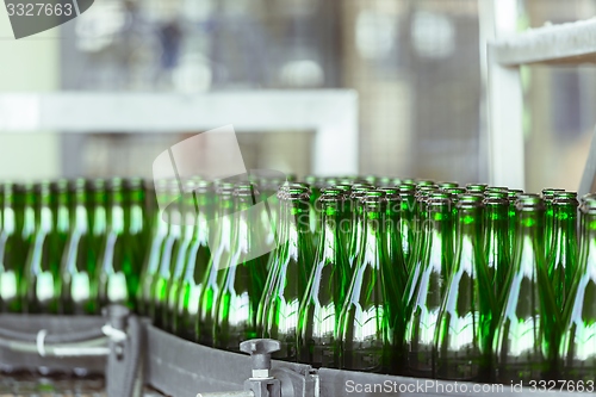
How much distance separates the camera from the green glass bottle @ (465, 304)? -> 1.53 meters.
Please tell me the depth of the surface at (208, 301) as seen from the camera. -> 1.79 meters.
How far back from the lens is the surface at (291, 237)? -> 1.62 meters.
